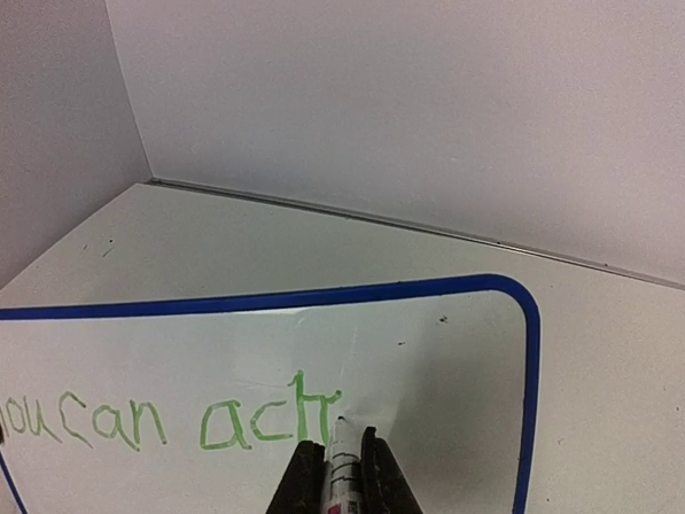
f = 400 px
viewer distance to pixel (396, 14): 38.9 centimeters.
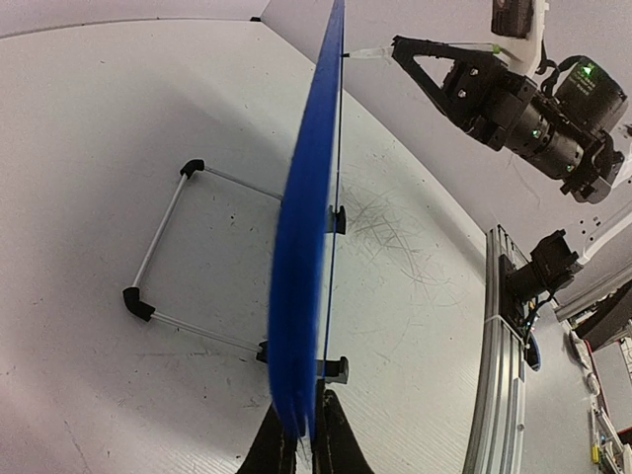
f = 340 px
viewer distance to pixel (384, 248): 40.7 centimeters.
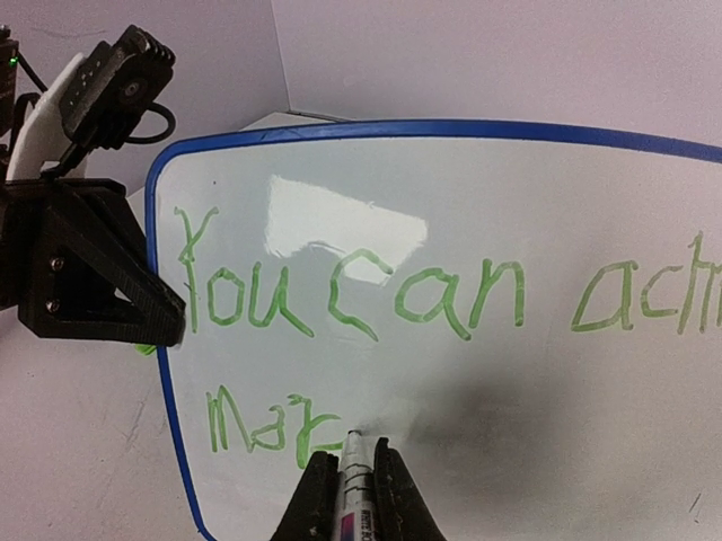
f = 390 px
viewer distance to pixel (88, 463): 22.7 centimeters.
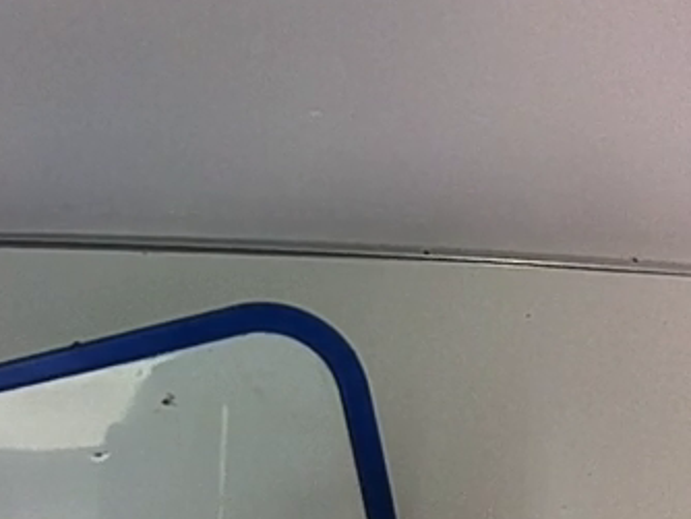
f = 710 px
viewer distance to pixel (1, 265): 53.8 centimeters.
